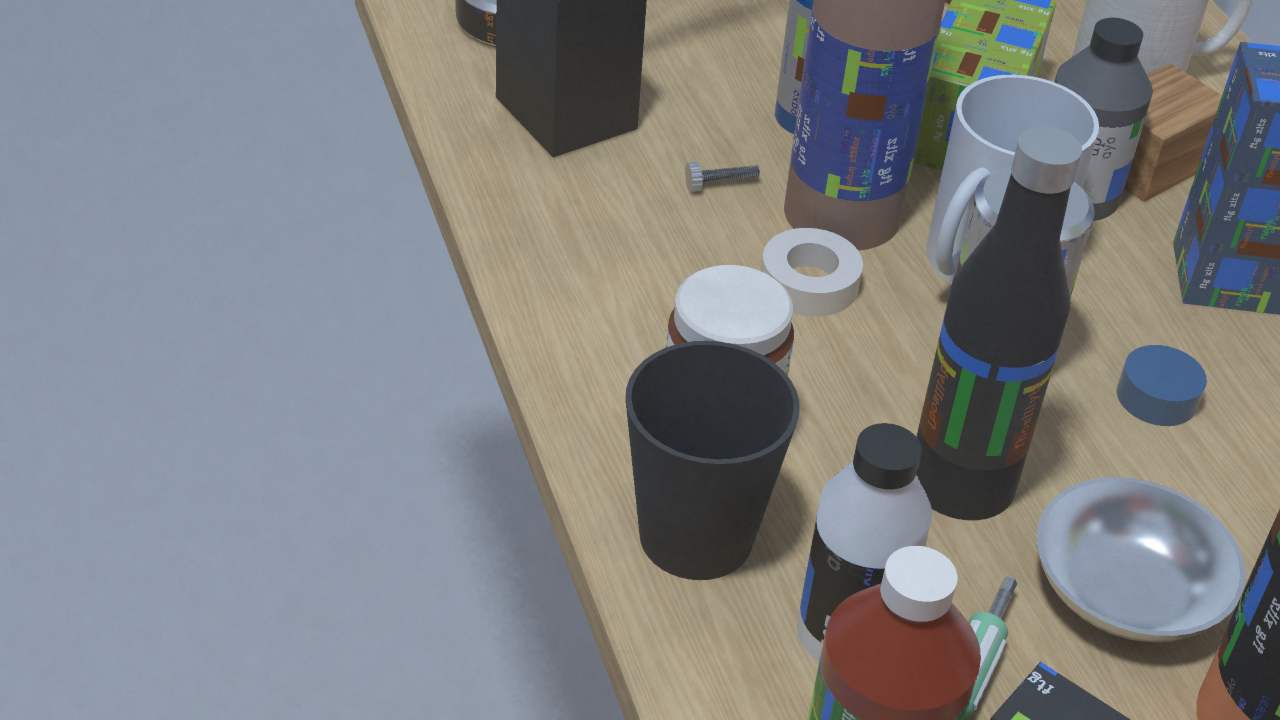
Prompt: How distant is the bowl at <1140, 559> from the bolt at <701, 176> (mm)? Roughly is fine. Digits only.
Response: 378

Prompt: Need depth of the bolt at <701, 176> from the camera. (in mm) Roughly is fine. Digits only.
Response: 1184

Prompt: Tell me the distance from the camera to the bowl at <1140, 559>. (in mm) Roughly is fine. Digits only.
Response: 983

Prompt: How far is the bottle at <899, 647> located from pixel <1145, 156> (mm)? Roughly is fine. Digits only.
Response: 546

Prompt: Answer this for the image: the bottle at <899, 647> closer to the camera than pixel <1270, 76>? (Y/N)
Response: Y

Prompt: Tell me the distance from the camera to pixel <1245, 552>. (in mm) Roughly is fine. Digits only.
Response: 997

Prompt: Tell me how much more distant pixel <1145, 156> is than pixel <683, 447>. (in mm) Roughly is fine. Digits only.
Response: 221

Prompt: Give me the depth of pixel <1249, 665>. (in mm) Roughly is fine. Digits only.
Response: 855

